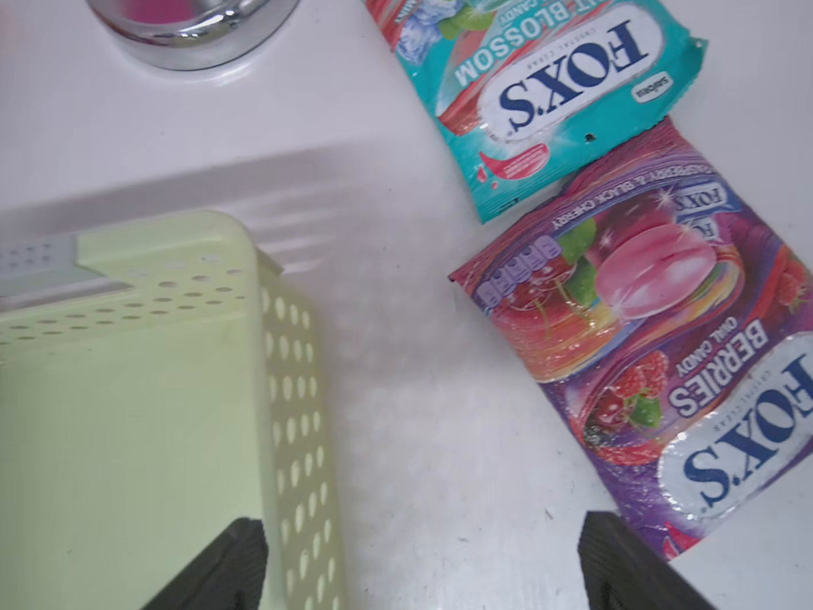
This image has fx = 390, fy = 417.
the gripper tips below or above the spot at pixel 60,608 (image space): Above
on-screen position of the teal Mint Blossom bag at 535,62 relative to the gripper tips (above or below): Above
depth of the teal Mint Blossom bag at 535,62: 20.0 cm
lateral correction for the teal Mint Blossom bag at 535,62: Right
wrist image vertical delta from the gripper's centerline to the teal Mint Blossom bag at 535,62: Up by 10.3 cm
